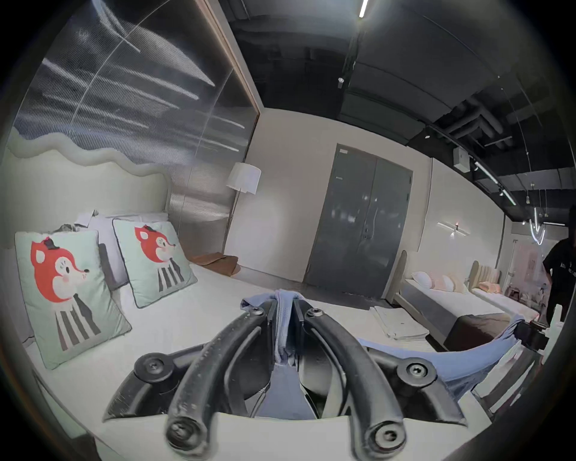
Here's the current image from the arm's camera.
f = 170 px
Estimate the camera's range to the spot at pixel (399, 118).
1786 mm
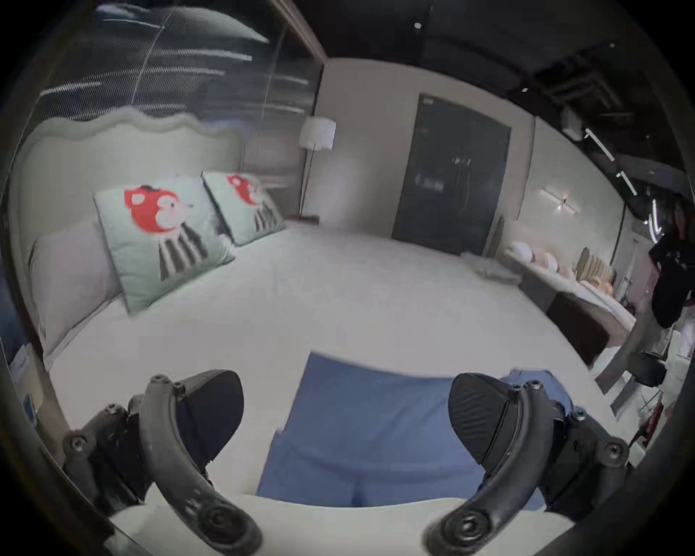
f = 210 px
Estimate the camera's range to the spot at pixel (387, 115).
2165 mm
